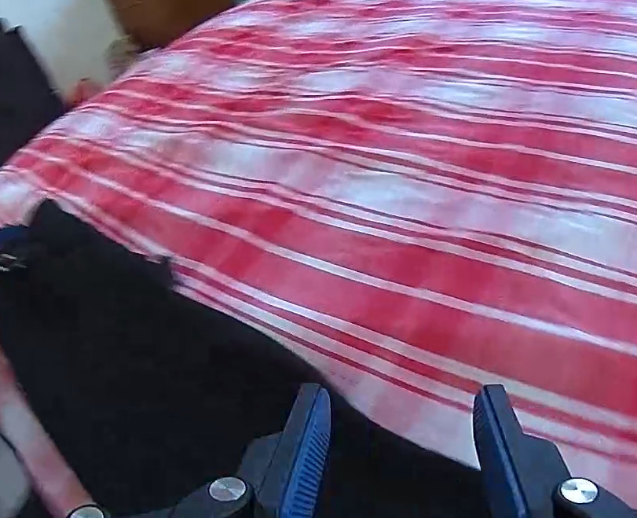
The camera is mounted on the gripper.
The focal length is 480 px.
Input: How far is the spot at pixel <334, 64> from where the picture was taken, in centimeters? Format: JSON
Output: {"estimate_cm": 58.6}
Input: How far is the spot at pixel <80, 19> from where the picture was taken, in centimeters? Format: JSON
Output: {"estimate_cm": 196.5}
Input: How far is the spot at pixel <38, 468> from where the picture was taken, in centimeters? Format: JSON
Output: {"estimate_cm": 31.3}
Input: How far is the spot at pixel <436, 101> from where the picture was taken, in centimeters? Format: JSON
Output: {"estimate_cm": 45.9}
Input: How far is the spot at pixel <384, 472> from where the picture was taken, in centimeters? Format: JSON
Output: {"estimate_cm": 21.7}
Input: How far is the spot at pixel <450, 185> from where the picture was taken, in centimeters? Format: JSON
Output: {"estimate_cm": 36.3}
